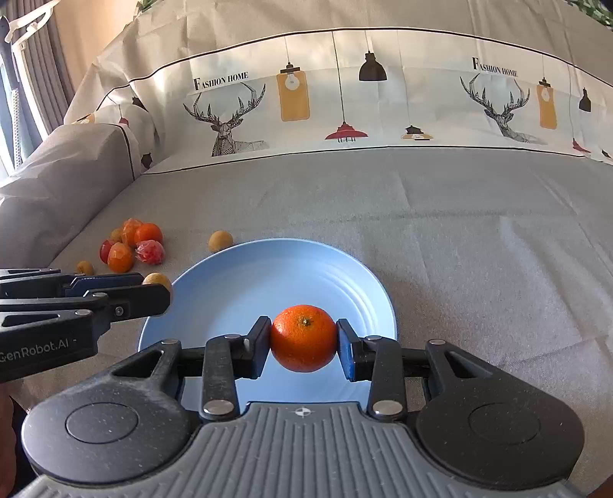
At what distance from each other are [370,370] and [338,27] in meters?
0.616

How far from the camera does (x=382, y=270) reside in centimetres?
26.4

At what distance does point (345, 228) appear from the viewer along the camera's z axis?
317mm

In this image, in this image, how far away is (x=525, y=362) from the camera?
0.163 metres

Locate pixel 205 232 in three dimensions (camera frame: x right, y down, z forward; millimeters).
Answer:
(-123, -31, 353)

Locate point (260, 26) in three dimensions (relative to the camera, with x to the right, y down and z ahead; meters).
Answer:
(-0.087, -0.483, 0.456)

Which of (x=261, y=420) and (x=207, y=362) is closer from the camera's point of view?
(x=261, y=420)

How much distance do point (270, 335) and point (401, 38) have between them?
61.3cm

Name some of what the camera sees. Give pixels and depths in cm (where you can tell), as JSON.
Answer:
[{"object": "light blue plate", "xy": [238, 291], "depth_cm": 26.3}, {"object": "sofa armrest", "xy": [58, 184]}, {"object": "orange", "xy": [304, 337], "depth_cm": 12.3}]

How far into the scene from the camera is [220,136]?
0.564m

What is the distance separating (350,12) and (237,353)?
2.091 ft

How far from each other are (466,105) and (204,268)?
1.960ft

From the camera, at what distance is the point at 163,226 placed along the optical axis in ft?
1.241

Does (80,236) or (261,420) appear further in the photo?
(80,236)

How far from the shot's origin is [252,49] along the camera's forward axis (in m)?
0.485

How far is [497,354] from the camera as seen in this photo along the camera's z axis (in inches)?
6.93

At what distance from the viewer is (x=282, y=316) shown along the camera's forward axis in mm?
134

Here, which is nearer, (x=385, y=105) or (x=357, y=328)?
(x=357, y=328)
